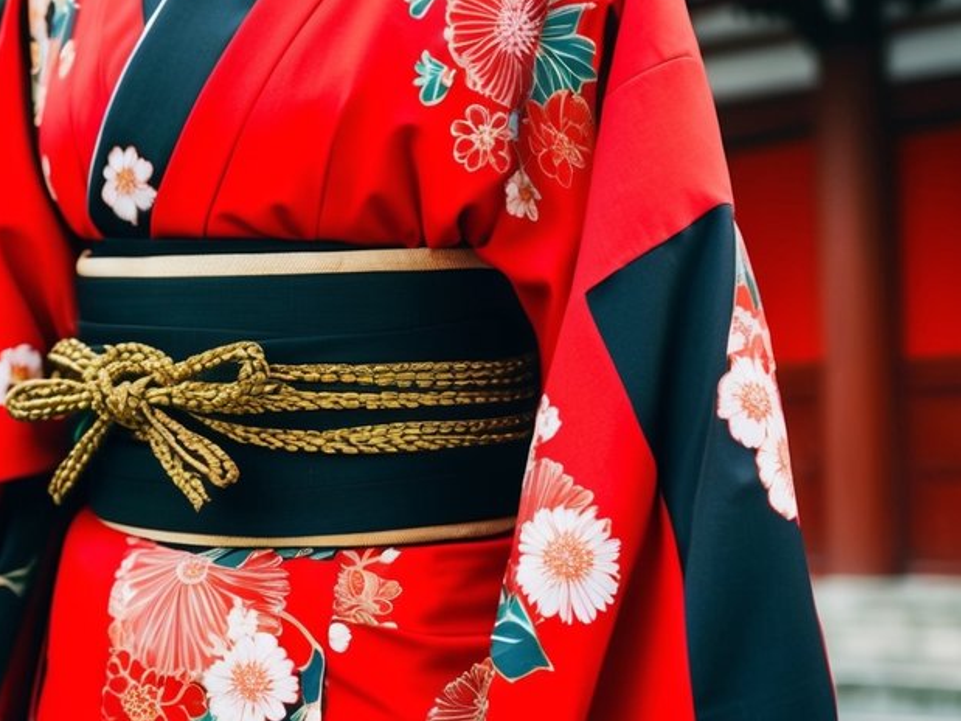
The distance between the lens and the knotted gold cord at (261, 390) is 153.8 cm.
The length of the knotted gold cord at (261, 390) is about 31.7 cm.
